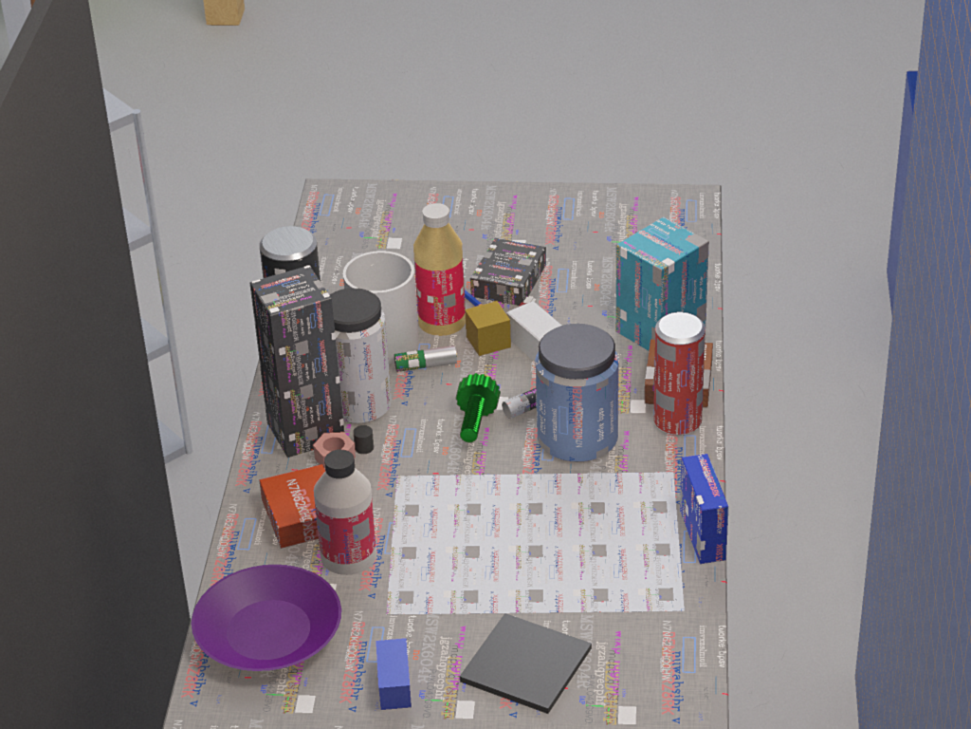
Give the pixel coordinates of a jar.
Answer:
[577,392]

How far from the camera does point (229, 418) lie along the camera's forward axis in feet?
12.55

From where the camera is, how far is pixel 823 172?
4.38 m

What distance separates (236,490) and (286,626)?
0.728 feet

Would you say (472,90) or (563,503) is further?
(472,90)

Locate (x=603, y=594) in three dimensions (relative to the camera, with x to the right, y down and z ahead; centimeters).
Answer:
(11.9, 23.1, 216.3)

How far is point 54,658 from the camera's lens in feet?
8.44

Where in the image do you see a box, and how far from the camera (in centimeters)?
(292,505), 224.0 centimeters

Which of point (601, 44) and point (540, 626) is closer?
point (540, 626)

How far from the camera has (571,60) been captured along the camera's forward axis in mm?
4771

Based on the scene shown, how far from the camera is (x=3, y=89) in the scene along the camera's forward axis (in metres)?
2.35

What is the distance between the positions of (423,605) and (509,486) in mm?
197

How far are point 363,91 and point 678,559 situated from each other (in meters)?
2.66

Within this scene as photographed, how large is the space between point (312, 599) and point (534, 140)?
97.60 inches

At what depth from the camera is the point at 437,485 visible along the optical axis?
2.30 metres

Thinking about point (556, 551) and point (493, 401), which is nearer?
point (556, 551)

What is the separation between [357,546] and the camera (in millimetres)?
2178

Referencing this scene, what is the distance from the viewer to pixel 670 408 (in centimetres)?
232.8

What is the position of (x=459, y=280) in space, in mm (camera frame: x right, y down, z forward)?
(-30, -97, 2477)
